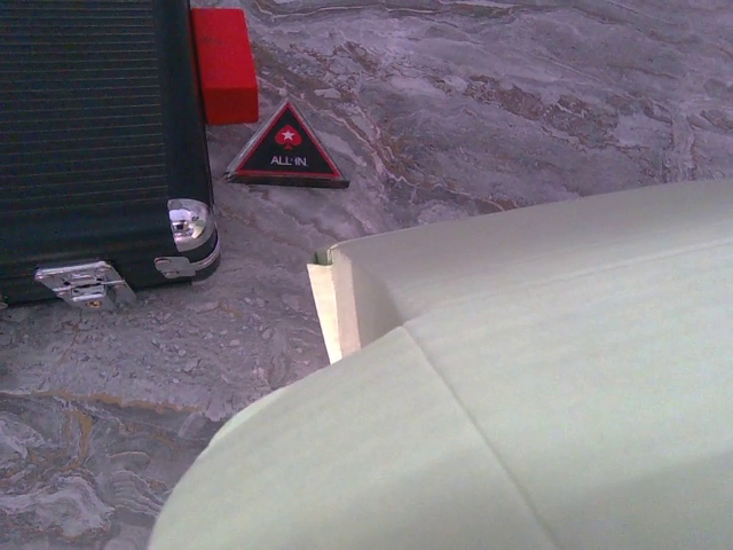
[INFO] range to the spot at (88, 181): 6.6 inches
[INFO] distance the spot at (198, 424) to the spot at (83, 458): 1.9 inches
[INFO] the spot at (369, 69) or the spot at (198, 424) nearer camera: The spot at (198, 424)
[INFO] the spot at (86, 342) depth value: 8.1 inches
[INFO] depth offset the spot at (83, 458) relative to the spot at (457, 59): -5.4 inches
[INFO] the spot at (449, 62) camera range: 12.7 inches
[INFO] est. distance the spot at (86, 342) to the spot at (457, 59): 11.7 inches
